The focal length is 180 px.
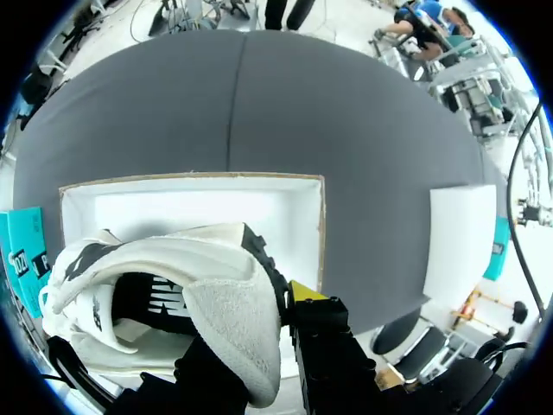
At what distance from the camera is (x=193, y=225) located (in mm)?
252

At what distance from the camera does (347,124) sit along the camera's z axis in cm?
29.1

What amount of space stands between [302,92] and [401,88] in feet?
1.019

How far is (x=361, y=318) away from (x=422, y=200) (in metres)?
0.314

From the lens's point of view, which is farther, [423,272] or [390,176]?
[423,272]

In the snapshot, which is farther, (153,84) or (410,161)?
(410,161)

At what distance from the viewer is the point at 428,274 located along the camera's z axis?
1.188 ft

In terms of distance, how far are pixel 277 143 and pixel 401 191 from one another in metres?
0.277

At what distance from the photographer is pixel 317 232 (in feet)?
0.601

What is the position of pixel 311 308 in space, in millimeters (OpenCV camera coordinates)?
(17, 49, 84)

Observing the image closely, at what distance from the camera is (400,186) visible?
32.3 centimetres

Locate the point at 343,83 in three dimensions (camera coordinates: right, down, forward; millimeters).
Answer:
(133, -262, 284)

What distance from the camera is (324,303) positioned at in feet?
0.291

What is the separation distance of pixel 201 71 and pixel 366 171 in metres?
0.357

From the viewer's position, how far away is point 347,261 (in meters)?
0.307

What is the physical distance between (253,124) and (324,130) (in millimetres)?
120

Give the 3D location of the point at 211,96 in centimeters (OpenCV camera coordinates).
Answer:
(-11.0, -19.3, 24.3)

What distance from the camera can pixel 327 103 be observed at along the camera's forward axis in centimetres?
28.1

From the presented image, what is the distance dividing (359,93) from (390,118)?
3.69 inches

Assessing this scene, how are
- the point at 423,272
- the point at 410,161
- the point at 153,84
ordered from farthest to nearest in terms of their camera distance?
the point at 423,272, the point at 410,161, the point at 153,84

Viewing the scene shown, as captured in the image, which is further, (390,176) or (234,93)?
(390,176)

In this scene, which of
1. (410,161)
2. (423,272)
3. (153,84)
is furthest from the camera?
(423,272)

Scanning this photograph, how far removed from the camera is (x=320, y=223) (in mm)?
182
